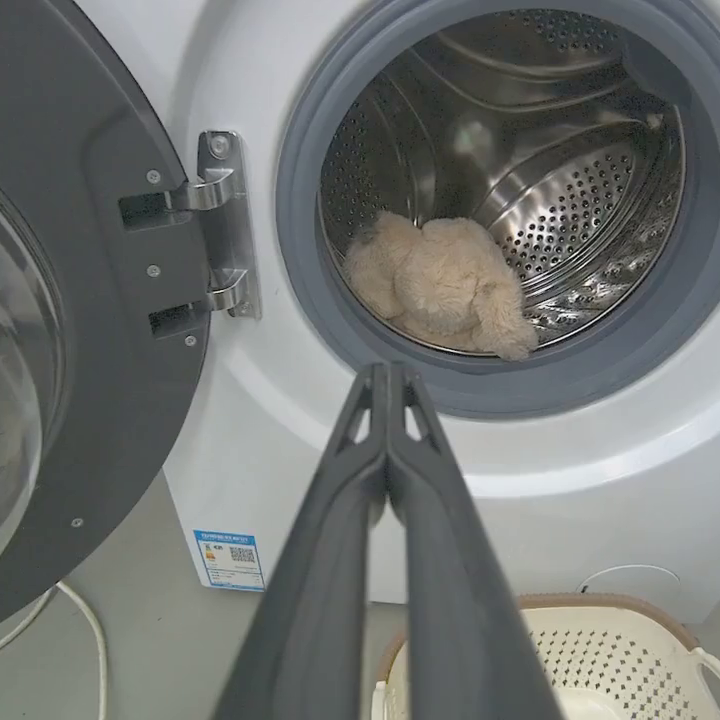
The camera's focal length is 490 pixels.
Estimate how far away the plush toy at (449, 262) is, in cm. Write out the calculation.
Real span: about 12.7 cm
Endpoints: (433, 343), (458, 218)
Span in pixels = sqrt((458 - 433)^2 + (343 - 218)^2) = 127 px
Distance = focal length * real span / span in pixels = 490 * 12.7 / 127 = 49.0 cm
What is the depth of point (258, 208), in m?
0.36
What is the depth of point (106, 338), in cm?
30.3
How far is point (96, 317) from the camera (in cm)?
29.4
